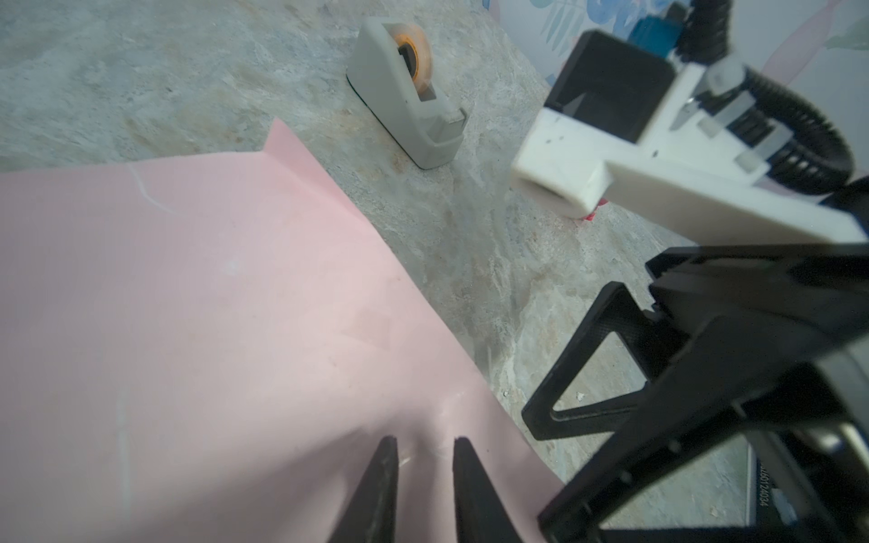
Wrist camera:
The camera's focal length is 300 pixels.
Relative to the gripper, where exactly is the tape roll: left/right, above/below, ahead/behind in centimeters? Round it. 2 to the left, 14 up and 24 forward
